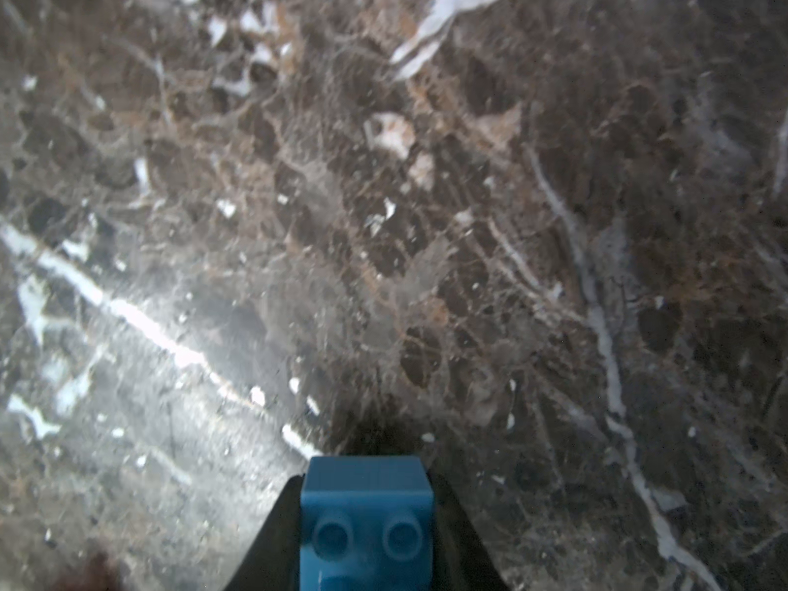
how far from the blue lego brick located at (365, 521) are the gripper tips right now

1.8 cm

